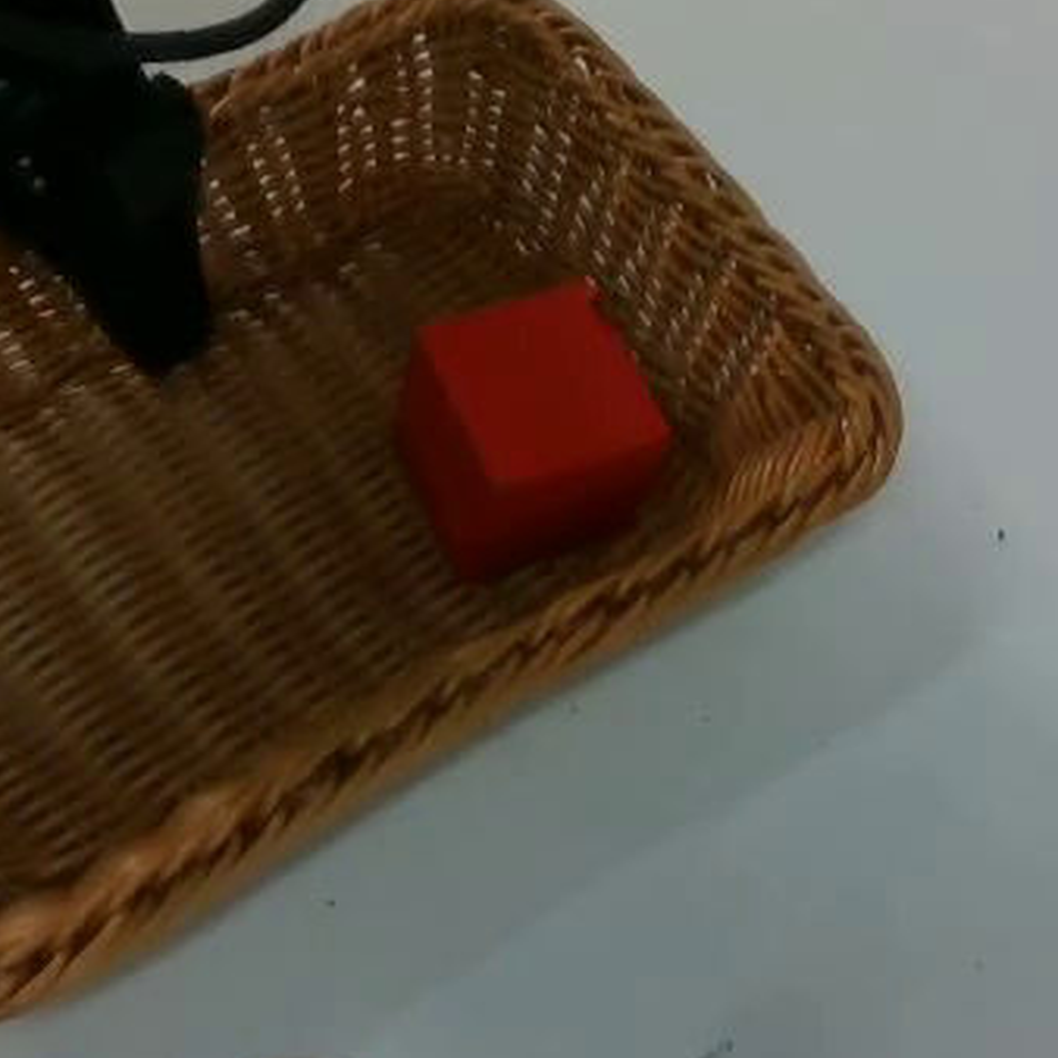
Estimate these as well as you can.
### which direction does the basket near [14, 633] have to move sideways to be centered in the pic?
right

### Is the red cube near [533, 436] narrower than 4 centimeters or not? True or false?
False

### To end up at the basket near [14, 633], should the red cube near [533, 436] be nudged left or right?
left

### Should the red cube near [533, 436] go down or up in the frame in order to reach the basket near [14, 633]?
down

